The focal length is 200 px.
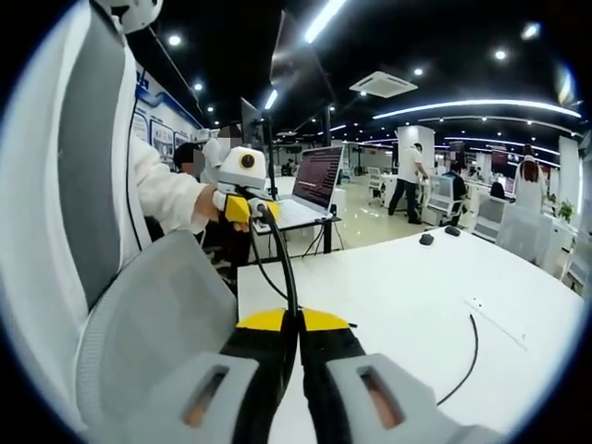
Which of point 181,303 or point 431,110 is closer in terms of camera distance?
point 181,303

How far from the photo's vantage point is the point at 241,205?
21.2cm

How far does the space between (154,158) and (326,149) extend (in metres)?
0.582

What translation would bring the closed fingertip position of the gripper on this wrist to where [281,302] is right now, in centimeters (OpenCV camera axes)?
(-4.1, 14.0, 34.7)

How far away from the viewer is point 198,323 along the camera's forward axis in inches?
11.99

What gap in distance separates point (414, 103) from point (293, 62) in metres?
4.592

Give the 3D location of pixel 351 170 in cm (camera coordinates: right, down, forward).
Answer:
(164.6, -158.3, 554.2)

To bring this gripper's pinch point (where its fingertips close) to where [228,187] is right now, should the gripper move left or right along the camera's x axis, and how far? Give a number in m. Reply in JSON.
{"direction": "left", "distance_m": 0.107}

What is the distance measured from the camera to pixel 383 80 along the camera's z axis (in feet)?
7.523

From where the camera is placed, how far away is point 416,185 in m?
3.168

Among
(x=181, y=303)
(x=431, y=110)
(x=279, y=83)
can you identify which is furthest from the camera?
(x=431, y=110)

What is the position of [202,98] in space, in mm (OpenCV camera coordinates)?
(-2015, -2684, 3206)

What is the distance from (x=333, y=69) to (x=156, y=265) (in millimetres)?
3599

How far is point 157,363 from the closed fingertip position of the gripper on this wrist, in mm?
239

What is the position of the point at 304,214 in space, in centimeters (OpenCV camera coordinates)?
(3.2, -3.4, 71.1)

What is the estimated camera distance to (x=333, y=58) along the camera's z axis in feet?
7.057

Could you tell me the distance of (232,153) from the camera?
0.291 metres

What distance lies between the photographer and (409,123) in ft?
16.287

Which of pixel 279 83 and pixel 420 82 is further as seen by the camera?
pixel 420 82

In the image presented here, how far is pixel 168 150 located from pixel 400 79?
3.866m

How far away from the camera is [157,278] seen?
25.9cm

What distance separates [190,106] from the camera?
3052 mm

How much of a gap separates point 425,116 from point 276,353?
6367 mm

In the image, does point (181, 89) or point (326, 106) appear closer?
point (326, 106)

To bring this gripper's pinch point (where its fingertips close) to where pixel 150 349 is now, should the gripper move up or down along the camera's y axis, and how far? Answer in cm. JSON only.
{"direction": "down", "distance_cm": 10.9}

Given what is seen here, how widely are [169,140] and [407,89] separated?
4.137 m

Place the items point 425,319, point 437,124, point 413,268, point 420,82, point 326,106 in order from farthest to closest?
1. point 437,124
2. point 420,82
3. point 413,268
4. point 326,106
5. point 425,319
